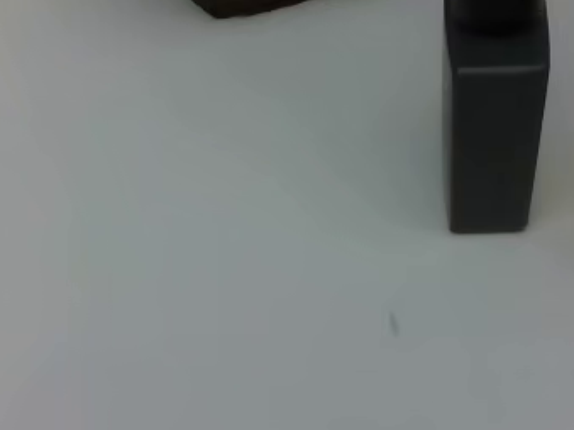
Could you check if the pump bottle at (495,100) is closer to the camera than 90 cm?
yes

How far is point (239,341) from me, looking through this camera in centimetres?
42.0 cm

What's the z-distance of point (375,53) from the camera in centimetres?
49.7 cm

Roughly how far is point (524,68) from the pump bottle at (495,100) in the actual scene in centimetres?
1.6 cm

